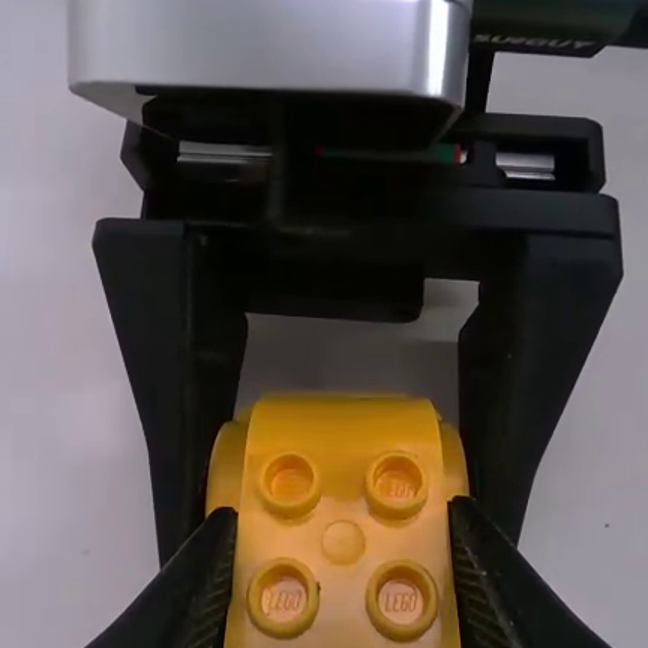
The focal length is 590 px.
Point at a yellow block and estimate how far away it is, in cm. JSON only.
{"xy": [341, 483], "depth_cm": 9.2}
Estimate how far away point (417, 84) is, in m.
0.06
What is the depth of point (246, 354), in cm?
18.0
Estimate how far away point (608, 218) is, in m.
0.11
